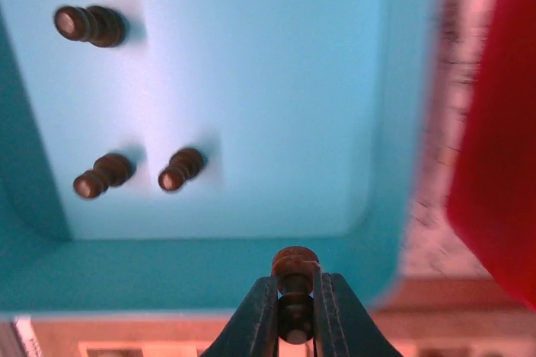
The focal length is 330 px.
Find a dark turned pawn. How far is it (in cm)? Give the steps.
Pixel: (112, 170)
Edges: (75, 189), (129, 162)
Apparent size = sqrt((129 - 75)**2 + (189 - 162)**2) = 60 px
True size ~ 2.7 cm
Distance = focal length * true size / apparent size = 330 * 2.7 / 60 = 14.9 cm
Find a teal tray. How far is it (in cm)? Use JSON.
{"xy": [273, 79], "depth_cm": 14.5}
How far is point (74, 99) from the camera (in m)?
0.148
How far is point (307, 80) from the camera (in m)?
0.145
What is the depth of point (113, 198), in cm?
16.6
